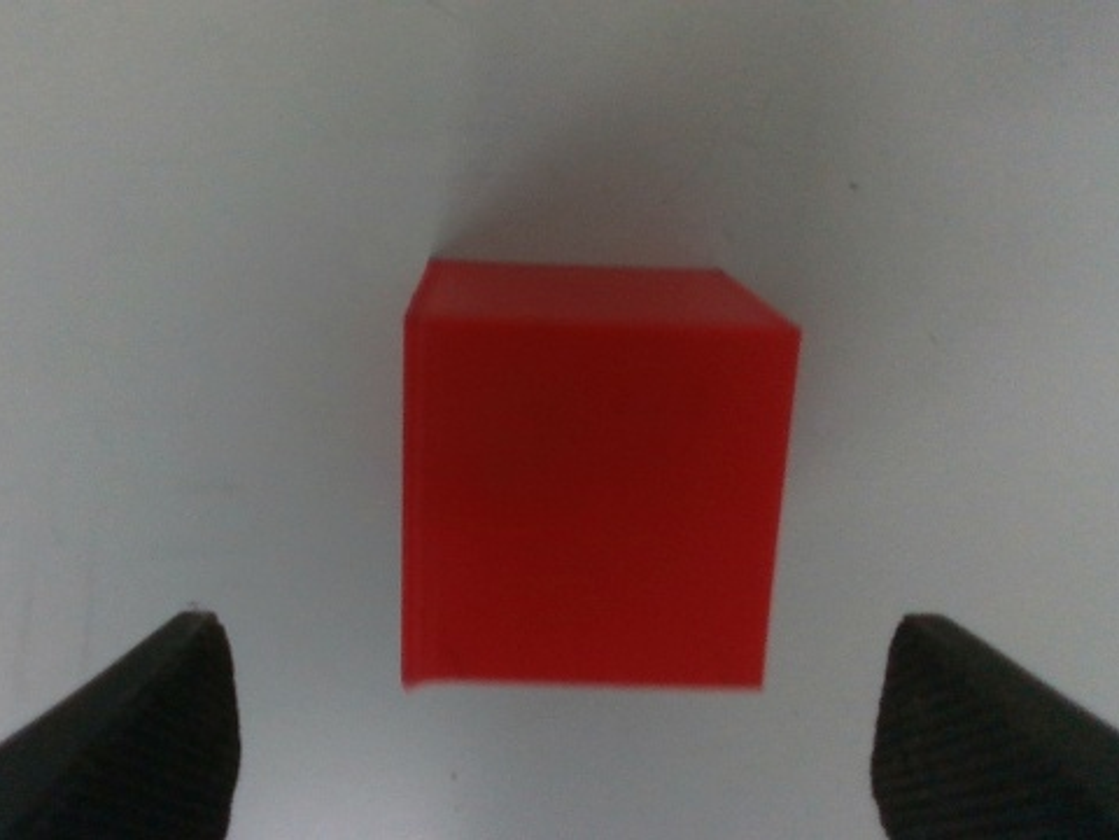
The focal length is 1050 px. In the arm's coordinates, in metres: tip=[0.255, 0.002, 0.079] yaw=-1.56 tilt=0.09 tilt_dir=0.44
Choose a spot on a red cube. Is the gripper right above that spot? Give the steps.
Red cube: at (595, 477)
Spot straight below the gripper: (556, 602)
Gap right in the image ≈ 0.004 m
Gap up in the image ≈ 0.018 m
Image right, in the arm's axes = (cos(yaw), sin(yaw)) = (cos(-1.56), sin(-1.56)) = (0.011, -1.000)
Image up, in the arm's axes = (-sin(yaw), cos(yaw)) = (1.000, 0.011)
Move = gap right × image right + gap up × image up = 0.004 × (0.011, -1.000) + 0.018 × (1.000, 0.011) = (0.018, -0.004) m
Goal = tip + move = (0.255, 0.002) + (0.018, -0.004) = (0.273, -0.002) m
Distance to move = √(0.018² + (-0.004)²) = 0.018 m
Lined up (within 0.02 m)? 0.018 < 0.02, so yes
